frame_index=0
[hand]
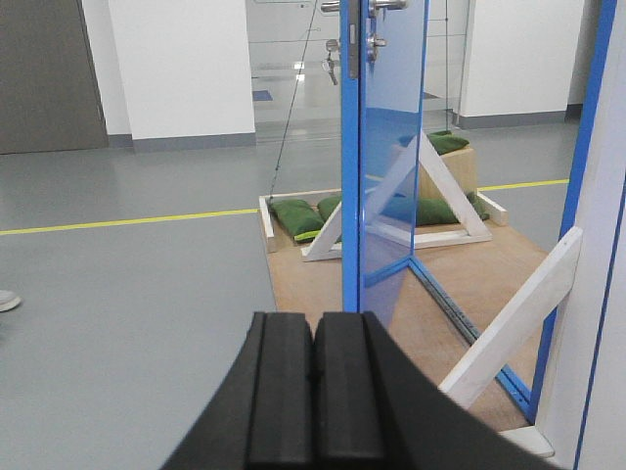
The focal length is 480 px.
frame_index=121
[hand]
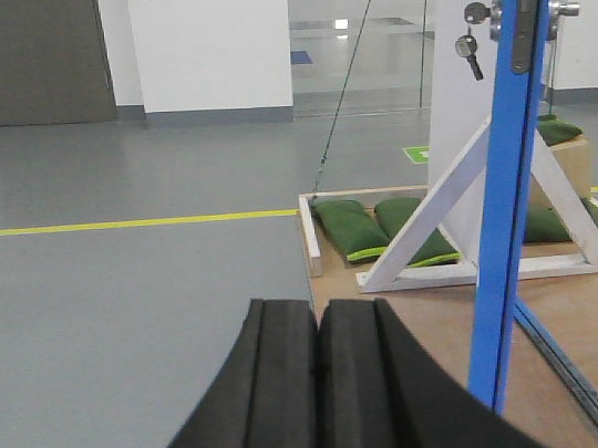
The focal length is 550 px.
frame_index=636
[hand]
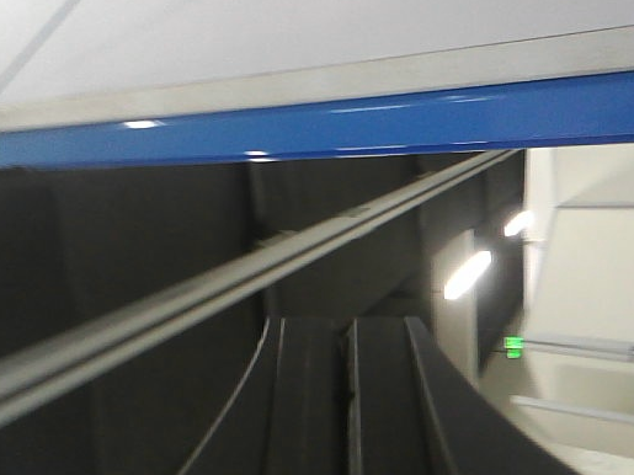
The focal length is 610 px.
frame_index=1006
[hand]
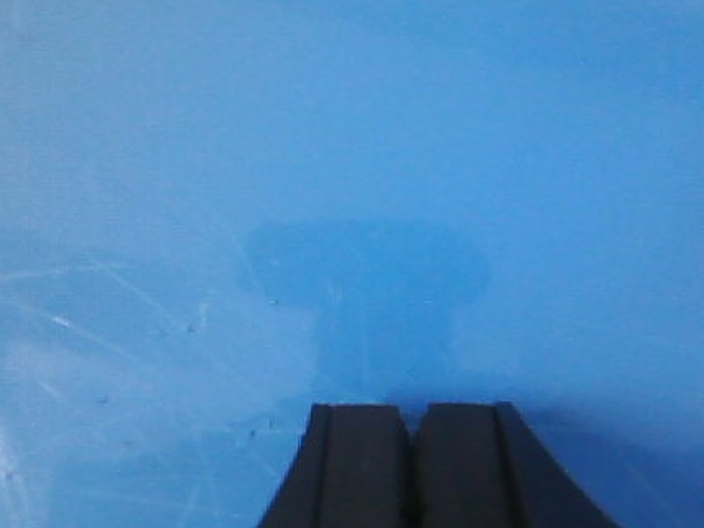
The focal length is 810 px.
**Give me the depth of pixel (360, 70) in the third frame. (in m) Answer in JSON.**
{"estimate_m": 0.49}

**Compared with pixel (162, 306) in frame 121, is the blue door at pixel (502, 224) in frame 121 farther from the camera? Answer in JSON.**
{"estimate": false}

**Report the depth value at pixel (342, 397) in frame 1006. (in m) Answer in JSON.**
{"estimate_m": 0.13}

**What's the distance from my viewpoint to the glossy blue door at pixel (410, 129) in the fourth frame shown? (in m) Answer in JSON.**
{"estimate_m": 0.14}

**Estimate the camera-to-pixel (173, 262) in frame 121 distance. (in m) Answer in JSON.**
{"estimate_m": 2.04}

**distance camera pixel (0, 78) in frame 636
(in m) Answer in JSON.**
{"estimate_m": 0.80}

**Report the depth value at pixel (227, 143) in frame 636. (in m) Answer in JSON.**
{"estimate_m": 0.58}

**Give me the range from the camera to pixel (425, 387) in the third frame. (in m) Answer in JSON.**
{"estimate_m": 0.09}

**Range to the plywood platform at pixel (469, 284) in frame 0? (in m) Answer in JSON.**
{"estimate_m": 1.91}

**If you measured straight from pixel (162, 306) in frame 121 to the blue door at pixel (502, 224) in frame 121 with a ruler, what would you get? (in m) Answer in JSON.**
{"estimate_m": 1.30}

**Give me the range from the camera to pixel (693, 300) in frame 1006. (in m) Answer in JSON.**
{"estimate_m": 0.13}

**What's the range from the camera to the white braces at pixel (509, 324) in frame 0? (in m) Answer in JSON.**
{"estimate_m": 1.01}

